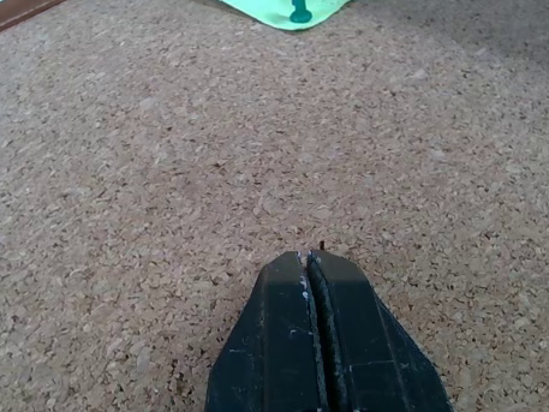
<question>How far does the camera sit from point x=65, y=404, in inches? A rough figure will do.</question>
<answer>The depth is 4 inches.</answer>
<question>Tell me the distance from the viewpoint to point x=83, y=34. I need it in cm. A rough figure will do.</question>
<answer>It's roughly 18 centimetres from the lens.</answer>
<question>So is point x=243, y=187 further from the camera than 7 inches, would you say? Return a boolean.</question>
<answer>False</answer>
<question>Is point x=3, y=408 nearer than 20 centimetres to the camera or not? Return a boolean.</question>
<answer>True</answer>
